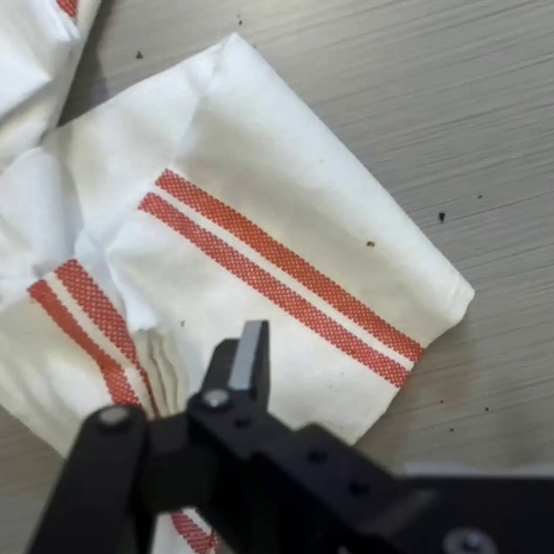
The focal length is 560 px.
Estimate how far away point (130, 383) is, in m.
0.207
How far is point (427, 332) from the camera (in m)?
0.242
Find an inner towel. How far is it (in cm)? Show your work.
Pixel: (300, 193)
Endpoints: (39, 436), (348, 149)
Size in the image = sqrt((348 - 39)^2 + (436 - 149)^2) = 422 px
Physical size: about 17.7 cm
Distance from the camera = focal length * physical size / size in the image = 560 * 17.7 / 422 = 23.5 cm
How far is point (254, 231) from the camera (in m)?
0.242
